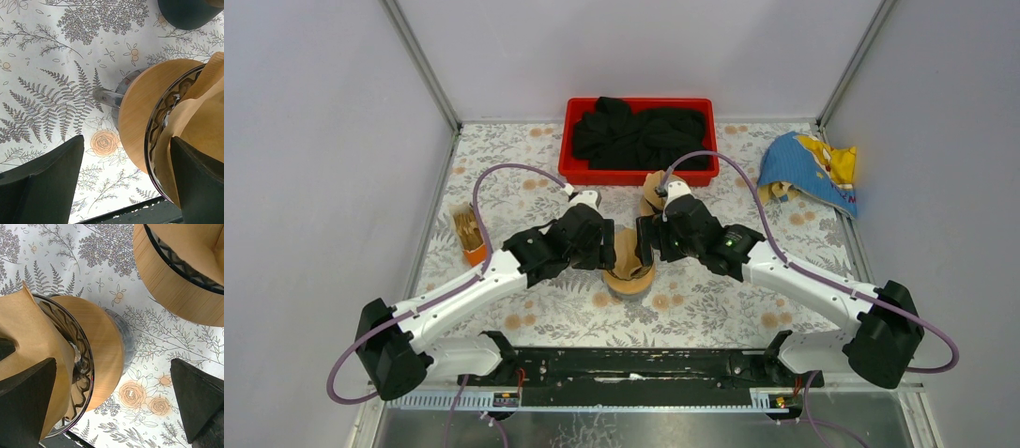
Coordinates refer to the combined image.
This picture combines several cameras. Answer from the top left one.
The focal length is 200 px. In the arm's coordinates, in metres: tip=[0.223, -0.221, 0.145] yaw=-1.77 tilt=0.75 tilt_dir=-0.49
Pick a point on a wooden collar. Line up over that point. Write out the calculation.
Wooden collar: pixel (139, 117)
Spot straight below the gripper: (118, 128)
Gap right in the image ≈ 0.019 m
Gap up in the image ≈ 0.010 m
Image right, in the arm's axes = (cos(yaw), sin(yaw)) = (cos(-1.77), sin(-1.77)) = (-0.198, -0.980)
Image up, in the arm's axes = (-sin(yaw), cos(yaw)) = (0.980, -0.198)
Move = gap right * image right + gap up * image up = 0.019 * (-0.198, -0.980) + 0.010 * (0.980, -0.198) = (0.006, -0.021) m
Target = tip + move = (0.223, -0.221) + (0.006, -0.021) = (0.229, -0.242) m
Distance to move = sqrt(0.006^2 + (-0.021)^2) = 0.022 m
Lined up before moving (within 0.02 m)? 0.022 >= 0.02, so no
